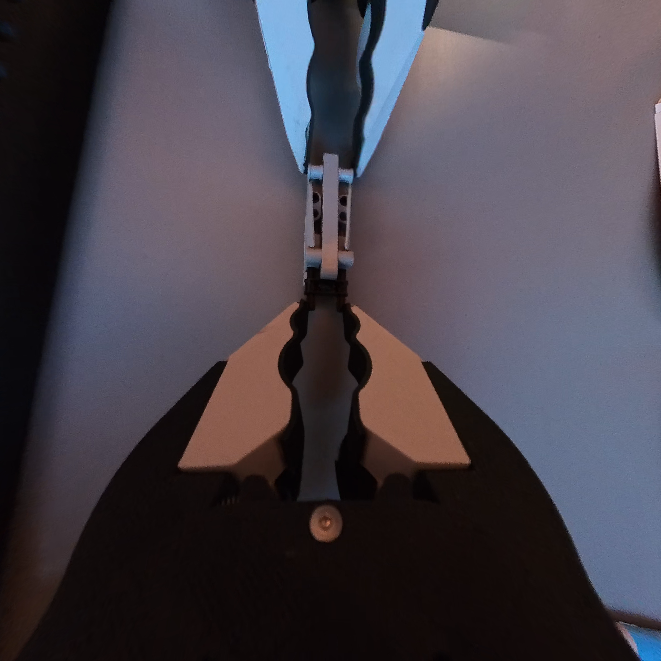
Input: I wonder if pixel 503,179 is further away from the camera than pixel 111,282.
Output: yes
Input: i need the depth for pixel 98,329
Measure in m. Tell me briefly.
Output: The picture puts pixel 98,329 at a depth of 0.139 meters.
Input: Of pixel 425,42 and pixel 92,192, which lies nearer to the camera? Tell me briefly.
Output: Depth-wise, of pixel 425,42 and pixel 92,192, the nearer is pixel 92,192.
